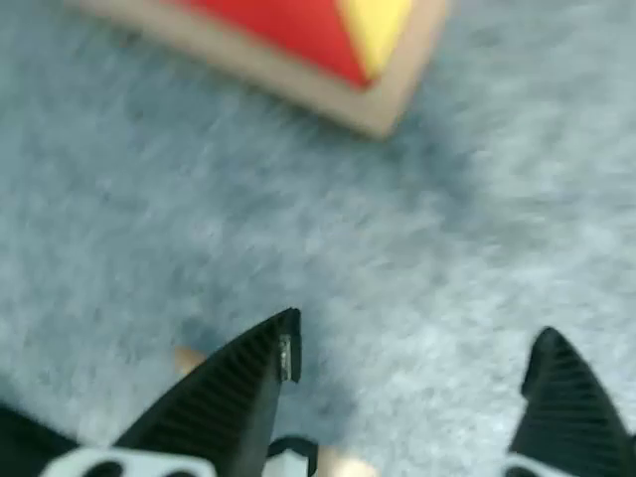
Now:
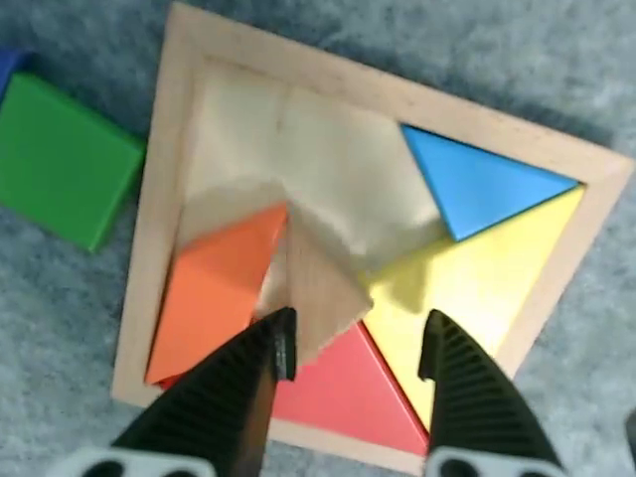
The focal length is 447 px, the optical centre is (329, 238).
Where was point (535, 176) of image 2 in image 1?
out of view
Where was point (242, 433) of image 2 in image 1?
on the gripper
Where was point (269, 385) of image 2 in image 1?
on the gripper
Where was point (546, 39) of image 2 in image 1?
out of view
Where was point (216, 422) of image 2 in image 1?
on the gripper
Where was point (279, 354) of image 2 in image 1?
on the gripper
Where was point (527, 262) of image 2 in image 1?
out of view
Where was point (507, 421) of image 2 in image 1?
on the gripper
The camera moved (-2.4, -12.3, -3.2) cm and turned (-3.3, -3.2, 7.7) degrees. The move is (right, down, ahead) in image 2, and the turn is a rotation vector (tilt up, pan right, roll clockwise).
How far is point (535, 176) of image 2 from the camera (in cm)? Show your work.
Same point in image 1: out of view, so can't triangulate
Estimated depth ≈ 11.7 cm
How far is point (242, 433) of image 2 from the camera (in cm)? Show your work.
Same point in image 1: it moves with the camera, so can't triangulate
Estimated depth ≈ 8.4 cm
